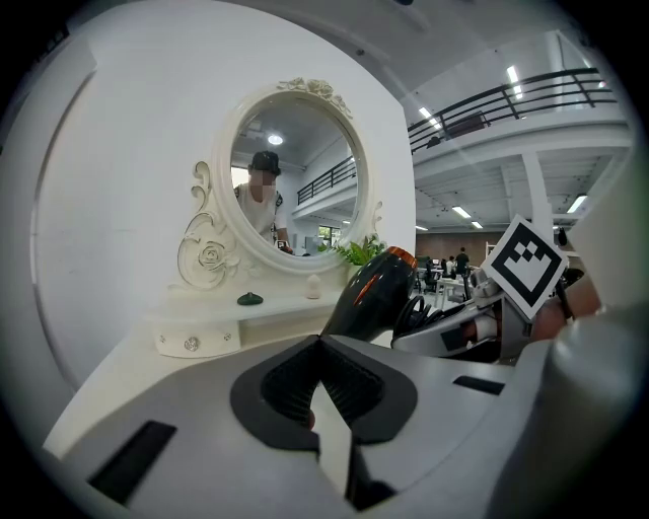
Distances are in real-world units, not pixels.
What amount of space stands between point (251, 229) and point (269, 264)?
9.7 centimetres

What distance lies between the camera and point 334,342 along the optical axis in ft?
0.30

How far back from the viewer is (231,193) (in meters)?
0.32

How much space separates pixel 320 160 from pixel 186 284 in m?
0.54

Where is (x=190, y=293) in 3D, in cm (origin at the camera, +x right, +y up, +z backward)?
(-31.1, -8.1, -29.3)

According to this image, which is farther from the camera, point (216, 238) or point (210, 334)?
point (216, 238)

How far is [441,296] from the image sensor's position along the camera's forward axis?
111.86 inches

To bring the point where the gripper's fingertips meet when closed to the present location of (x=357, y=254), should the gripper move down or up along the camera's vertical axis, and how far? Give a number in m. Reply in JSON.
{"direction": "up", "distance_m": 0.067}

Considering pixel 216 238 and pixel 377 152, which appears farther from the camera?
pixel 377 152

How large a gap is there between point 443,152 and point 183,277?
10.651 ft

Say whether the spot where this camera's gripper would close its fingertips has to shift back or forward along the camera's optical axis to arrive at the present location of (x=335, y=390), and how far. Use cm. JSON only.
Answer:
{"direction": "back", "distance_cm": 3.0}

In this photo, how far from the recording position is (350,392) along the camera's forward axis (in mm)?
68

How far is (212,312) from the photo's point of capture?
0.24 metres

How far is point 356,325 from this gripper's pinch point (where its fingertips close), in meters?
0.08

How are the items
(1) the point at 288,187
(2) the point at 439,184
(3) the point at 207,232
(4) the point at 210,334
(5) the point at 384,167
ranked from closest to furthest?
(4) the point at 210,334, (3) the point at 207,232, (1) the point at 288,187, (5) the point at 384,167, (2) the point at 439,184

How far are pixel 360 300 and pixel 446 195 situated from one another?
4.47 m

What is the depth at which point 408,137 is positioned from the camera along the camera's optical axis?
0.74 metres

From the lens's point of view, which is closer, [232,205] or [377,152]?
[232,205]

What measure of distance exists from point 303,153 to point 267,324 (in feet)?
1.74

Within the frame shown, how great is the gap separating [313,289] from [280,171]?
13.69 inches

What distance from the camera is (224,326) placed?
0.798 ft

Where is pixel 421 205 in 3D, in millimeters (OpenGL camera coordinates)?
(2842, 1546, -3757)

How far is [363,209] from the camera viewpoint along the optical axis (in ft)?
1.72

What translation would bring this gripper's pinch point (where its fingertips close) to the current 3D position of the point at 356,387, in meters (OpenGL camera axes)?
(0.010, -0.013, 0.046)

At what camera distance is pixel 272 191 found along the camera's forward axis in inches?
15.67

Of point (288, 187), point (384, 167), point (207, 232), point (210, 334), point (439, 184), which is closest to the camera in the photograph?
point (210, 334)

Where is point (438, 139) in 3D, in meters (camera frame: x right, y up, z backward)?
(2.268, 2.330, -2.055)
